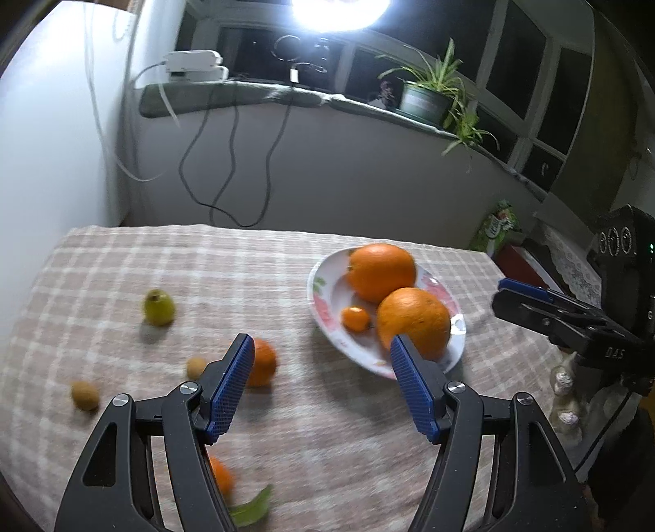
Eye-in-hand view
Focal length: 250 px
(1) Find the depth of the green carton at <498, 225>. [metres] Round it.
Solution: 0.77 metres
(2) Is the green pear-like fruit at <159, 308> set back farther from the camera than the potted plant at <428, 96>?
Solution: no
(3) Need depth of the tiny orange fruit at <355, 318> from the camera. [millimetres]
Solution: 237 millimetres
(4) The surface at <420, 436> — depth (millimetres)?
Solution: 173 millimetres
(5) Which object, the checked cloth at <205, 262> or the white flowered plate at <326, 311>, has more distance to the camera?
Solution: the checked cloth
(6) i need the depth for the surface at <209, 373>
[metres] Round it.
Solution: 0.08 metres
